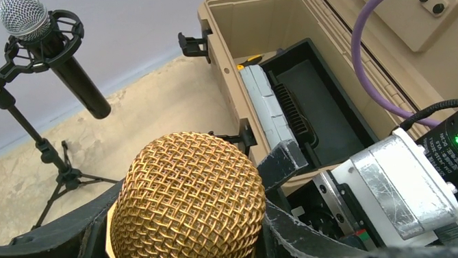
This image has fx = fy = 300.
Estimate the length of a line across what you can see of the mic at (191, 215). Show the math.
Actual size: about 4.8 cm
Edges: (108, 212), (262, 219)
Size in pixels = sqrt((262 - 108)^2 + (219 - 212)^2) = 154 px
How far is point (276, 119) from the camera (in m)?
0.469
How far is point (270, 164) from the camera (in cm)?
20.3
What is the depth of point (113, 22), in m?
0.630
